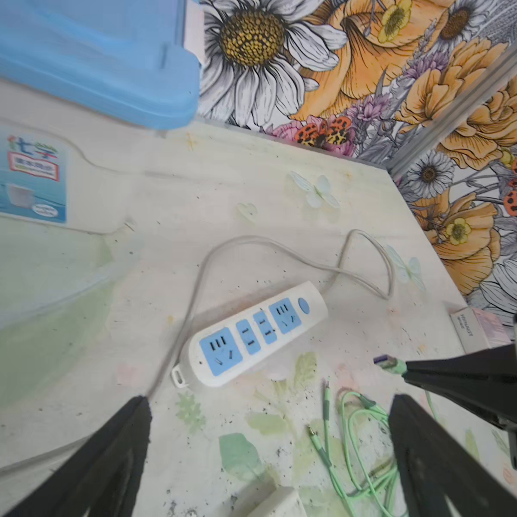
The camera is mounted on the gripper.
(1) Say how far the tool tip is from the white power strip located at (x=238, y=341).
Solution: Roughly 198 mm.
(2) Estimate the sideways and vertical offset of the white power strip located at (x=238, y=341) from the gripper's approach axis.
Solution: 36 mm to the left; 117 mm down.
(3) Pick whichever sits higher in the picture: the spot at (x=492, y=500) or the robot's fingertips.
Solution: The robot's fingertips.
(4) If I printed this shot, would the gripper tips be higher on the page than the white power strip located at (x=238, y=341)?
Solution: No.
